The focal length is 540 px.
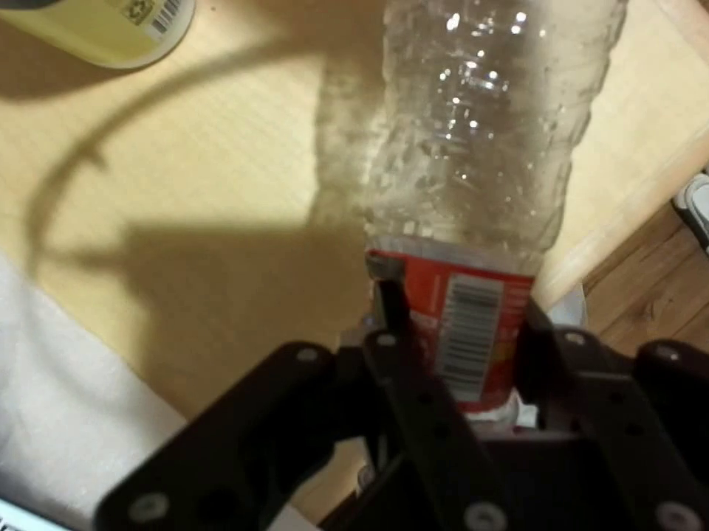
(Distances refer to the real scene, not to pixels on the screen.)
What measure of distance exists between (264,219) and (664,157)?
0.237 metres

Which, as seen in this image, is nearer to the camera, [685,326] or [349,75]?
[349,75]

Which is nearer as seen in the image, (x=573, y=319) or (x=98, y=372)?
(x=98, y=372)

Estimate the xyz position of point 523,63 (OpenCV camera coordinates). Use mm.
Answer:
(48, -57, 152)

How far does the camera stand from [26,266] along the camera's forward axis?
0.324 meters

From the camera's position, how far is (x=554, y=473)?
0.290ft

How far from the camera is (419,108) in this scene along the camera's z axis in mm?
164

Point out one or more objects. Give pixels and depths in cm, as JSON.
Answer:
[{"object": "table", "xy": [233, 147], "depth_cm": 31.5}, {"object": "bottle", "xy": [481, 162], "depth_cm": 15.6}, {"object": "white sheet", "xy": [79, 361], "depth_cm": 32.5}, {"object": "red label", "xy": [470, 332], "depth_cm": 14.5}]

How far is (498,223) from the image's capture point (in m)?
0.154

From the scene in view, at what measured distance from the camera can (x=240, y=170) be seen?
0.318 meters

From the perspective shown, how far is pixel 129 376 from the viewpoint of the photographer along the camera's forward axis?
0.330 meters

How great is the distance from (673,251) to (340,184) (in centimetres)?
104.7

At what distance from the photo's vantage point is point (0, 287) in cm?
31.9

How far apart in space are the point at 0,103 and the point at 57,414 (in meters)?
0.186

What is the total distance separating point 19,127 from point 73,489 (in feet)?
0.729

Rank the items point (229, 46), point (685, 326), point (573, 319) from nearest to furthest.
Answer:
point (229, 46) → point (573, 319) → point (685, 326)

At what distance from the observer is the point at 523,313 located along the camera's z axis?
5.72 inches

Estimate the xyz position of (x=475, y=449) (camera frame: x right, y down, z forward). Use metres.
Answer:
(0.019, 0.029, 0.084)
